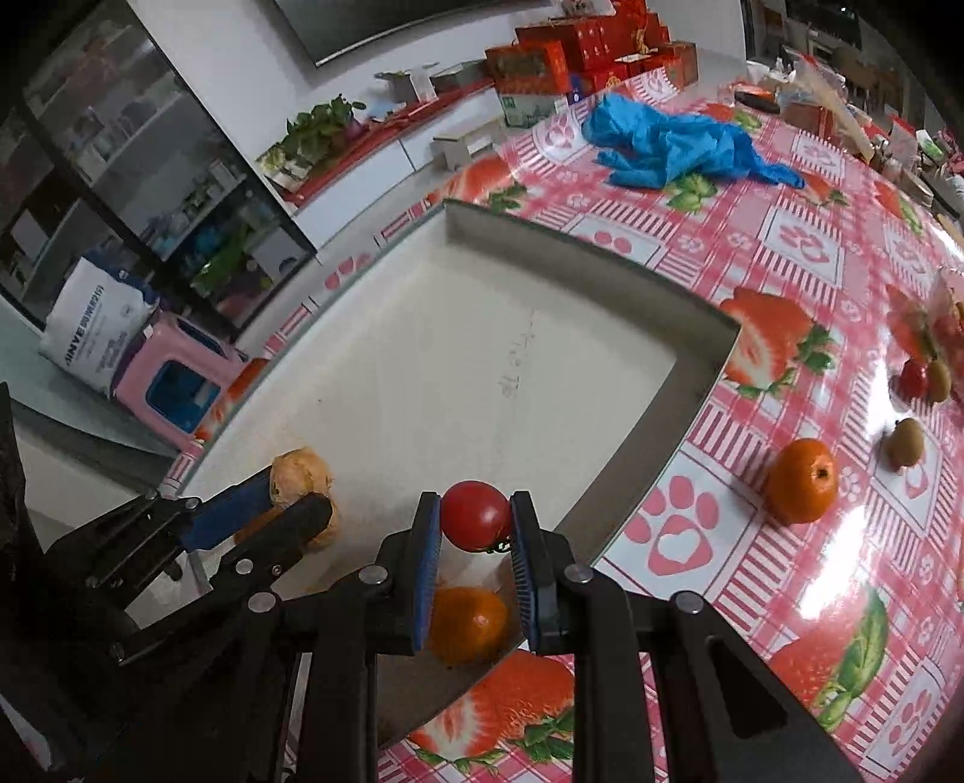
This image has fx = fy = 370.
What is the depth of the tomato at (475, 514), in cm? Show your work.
True span ~ 2.3 cm
Edges: (475, 480), (475, 552)
Span in pixels = 552 - 480 = 72 px
Depth = focal length * true span / span in pixels = 370 * 2.3 / 72 = 11.8 cm
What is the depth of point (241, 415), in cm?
21.2
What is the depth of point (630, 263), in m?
0.17
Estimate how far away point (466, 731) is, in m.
0.12
